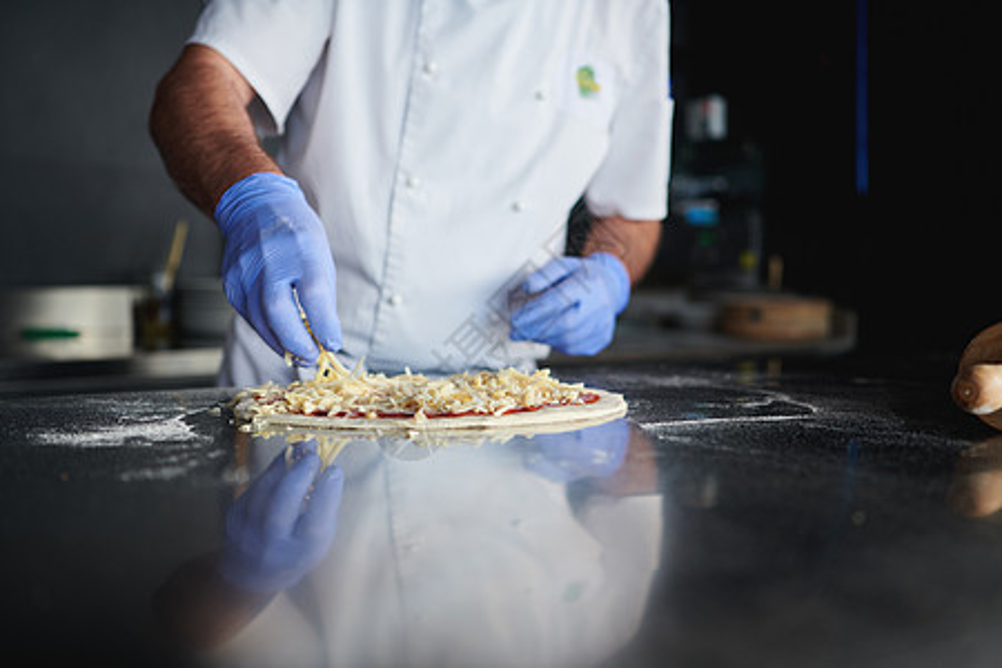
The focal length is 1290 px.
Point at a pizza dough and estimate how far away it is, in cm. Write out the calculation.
Pixel: (426, 404)
Opposite edges: (234, 404), (622, 404)
Size in the image = 622 − 234 = 388 px
Actual size ≈ 31.4 cm
Depth = focal length × actual size ÷ size in the image = 1290 × 31.4 ÷ 388 = 104.4 cm
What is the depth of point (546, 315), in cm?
126.9
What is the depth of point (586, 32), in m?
1.398
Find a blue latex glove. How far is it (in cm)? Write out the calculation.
Pixel: (279, 263)
Opposite edges: (248, 177), (310, 359)
Size in the image = √((310 − 248)² + (359 − 177)²) = 192 px
Actual size ≈ 16.3 cm
Depth = focal length × actual size ÷ size in the image = 1290 × 16.3 ÷ 192 = 109.5 cm
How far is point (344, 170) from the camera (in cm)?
127.5
